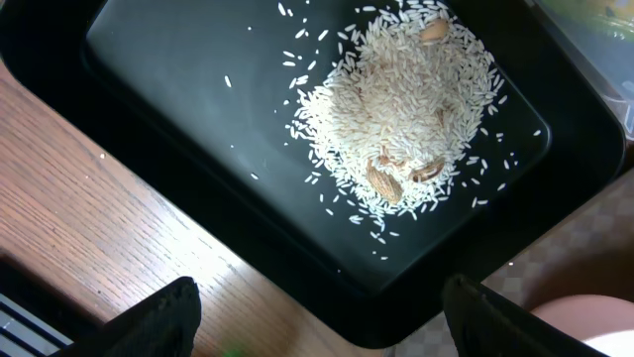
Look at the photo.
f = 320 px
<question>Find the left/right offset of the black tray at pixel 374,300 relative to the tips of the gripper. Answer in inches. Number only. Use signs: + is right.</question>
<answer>1.6</answer>
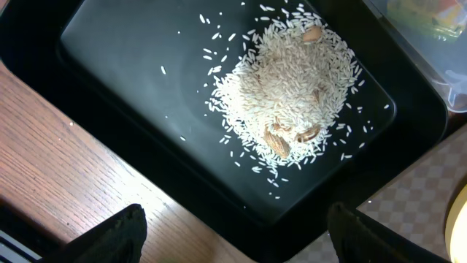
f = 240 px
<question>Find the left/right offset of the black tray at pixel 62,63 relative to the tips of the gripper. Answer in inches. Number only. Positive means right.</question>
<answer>-5.5</answer>
